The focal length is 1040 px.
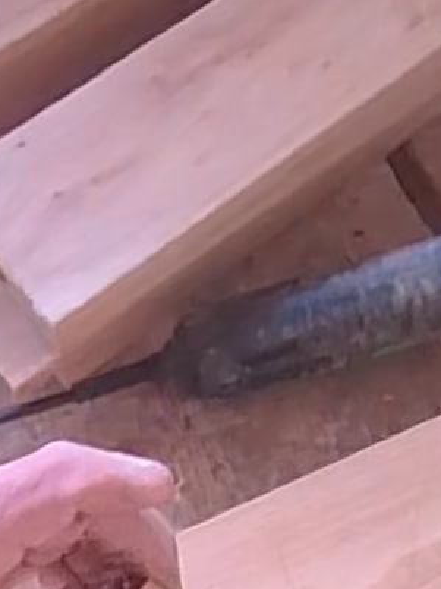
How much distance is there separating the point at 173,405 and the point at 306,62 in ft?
0.662

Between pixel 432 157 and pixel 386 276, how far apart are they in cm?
13.7

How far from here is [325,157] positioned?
58.9 cm

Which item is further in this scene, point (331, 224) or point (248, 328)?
point (331, 224)

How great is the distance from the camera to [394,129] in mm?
638

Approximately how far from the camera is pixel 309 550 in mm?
461

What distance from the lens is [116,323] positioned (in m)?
0.561

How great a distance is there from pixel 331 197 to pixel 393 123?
5.8cm

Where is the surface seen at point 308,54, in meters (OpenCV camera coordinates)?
(0.047, -0.129, 0.572)

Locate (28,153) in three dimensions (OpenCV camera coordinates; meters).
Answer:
(-0.100, -0.073, 0.544)

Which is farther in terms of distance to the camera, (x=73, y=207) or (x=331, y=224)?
(x=331, y=224)

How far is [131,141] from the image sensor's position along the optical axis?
1.800 ft

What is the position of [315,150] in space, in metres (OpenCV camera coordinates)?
(0.051, -0.077, 0.568)

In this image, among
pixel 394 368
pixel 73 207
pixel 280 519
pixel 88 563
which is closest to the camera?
pixel 88 563

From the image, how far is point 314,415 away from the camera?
23.46 inches

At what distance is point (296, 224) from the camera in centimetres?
63.9

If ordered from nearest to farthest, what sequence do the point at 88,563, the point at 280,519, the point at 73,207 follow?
the point at 88,563, the point at 280,519, the point at 73,207

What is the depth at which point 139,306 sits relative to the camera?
56.7 cm

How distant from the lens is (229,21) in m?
0.576

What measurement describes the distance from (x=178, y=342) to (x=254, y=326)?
0.043 m

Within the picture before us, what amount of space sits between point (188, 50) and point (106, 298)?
0.478 feet

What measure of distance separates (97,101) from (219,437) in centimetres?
19.6

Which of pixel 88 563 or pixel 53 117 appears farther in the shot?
pixel 53 117
